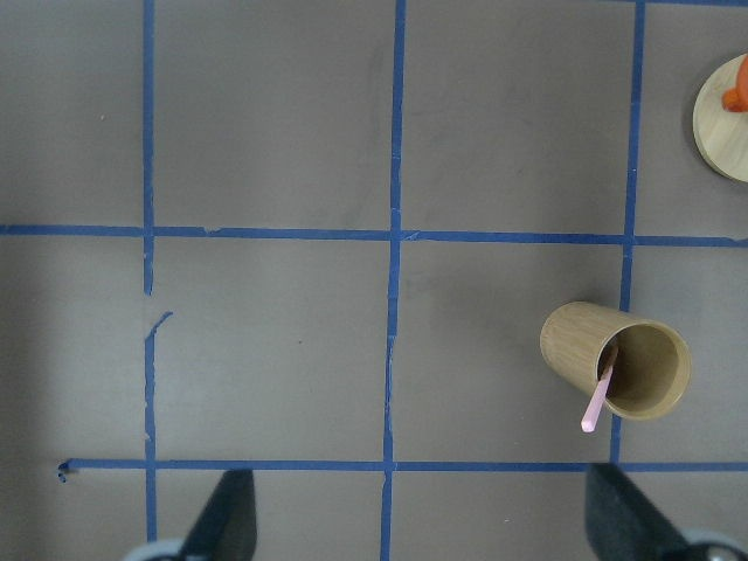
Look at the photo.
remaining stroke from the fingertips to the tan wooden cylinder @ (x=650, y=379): 12.0 inches.
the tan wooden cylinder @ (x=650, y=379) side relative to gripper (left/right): Right.
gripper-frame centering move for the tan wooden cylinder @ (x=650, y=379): Right 8.8 inches and down 2.4 inches.
